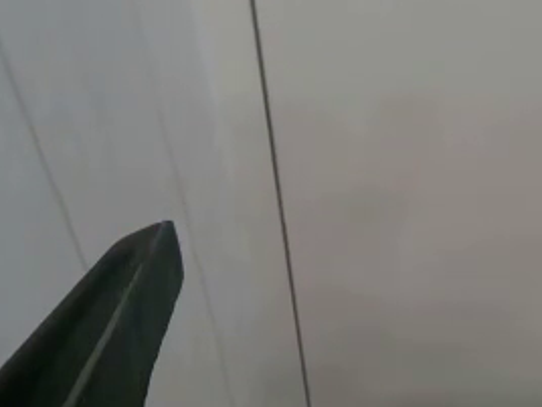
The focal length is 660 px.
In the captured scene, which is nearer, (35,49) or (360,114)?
(35,49)

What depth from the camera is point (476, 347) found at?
53.0cm

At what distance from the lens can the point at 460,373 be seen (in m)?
0.552

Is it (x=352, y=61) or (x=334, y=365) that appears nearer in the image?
(x=352, y=61)

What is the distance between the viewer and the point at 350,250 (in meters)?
0.473

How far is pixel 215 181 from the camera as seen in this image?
0.414 meters

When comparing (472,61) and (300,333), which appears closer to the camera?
(472,61)

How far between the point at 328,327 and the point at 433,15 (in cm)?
26.1

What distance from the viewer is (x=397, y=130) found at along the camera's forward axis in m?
0.413

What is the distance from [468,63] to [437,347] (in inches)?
9.97

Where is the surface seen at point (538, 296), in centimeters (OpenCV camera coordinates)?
(21.0, 7.2, 48.9)

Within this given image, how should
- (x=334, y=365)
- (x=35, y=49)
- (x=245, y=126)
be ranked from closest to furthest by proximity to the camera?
(x=35, y=49) → (x=245, y=126) → (x=334, y=365)

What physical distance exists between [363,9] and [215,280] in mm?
184

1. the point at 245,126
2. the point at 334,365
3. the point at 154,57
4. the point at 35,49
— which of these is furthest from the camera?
the point at 334,365

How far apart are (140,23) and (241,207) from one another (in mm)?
174

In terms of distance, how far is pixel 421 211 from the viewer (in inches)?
17.66

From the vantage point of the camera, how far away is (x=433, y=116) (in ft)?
1.332

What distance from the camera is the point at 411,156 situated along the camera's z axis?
1.388ft

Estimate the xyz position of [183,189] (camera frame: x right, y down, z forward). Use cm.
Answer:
(-4.5, -0.7, 36.0)

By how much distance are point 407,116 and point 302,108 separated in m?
0.065

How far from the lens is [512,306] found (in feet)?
1.631

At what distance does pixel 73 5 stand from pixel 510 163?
28.6cm

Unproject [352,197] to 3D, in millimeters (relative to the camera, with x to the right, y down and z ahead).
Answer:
(56, -4, 446)
